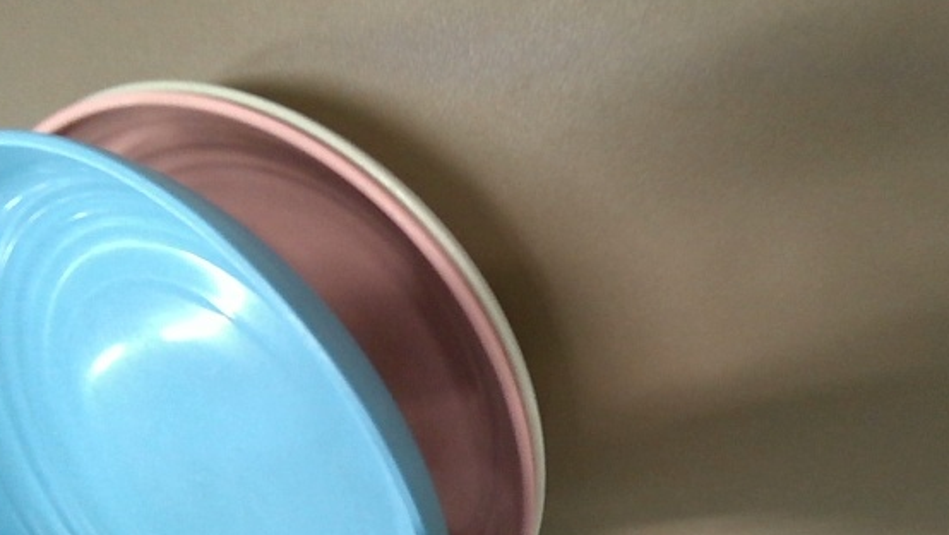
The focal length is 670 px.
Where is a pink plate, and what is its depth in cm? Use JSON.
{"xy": [326, 208], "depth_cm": 18.8}
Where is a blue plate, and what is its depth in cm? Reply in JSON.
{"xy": [184, 465], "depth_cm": 19.2}
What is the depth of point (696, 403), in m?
0.18
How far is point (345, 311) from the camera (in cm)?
19.3
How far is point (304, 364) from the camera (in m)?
0.16
